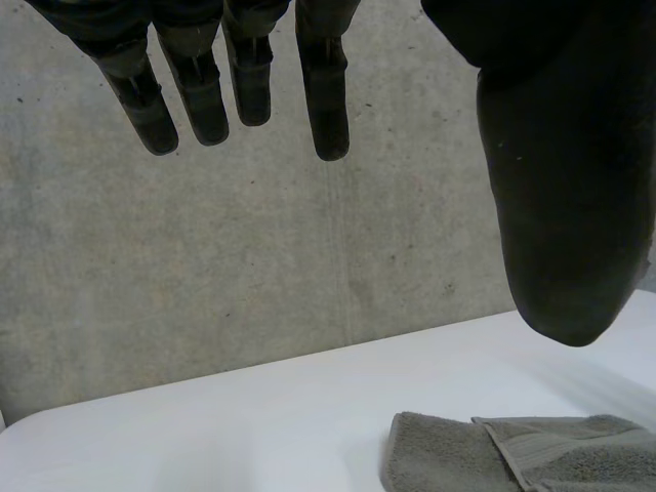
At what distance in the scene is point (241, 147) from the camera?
2.136 ft

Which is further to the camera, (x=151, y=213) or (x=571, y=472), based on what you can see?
(x=151, y=213)

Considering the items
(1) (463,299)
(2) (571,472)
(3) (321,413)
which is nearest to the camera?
(2) (571,472)

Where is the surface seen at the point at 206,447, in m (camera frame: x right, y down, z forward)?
(-0.154, 0.250, 0.504)

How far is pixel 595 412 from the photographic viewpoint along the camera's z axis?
48.2 centimetres

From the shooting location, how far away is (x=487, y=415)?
1.651 feet

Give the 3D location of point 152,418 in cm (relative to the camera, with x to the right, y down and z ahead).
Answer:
(-25.7, 24.7, 58.1)

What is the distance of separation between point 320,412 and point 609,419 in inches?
13.21

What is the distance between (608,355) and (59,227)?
2.809 ft

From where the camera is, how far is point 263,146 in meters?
0.660

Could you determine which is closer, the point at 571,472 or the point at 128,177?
the point at 571,472

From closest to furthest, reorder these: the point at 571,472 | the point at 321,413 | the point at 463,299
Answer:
the point at 571,472, the point at 321,413, the point at 463,299

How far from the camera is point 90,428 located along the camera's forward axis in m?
0.573

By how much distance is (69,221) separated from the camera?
60.8 cm

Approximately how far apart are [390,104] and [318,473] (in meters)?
0.575

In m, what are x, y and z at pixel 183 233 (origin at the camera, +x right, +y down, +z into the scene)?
(-0.235, -0.026, 0.651)

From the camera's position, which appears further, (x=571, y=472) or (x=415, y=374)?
(x=415, y=374)

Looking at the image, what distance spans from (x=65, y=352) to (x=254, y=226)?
0.361 meters

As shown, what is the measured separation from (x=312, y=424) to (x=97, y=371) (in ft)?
1.241

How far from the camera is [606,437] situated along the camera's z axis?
38.1 cm

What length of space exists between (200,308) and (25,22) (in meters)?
0.479

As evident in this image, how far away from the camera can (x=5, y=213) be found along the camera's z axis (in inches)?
23.10

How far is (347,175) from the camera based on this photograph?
0.702m
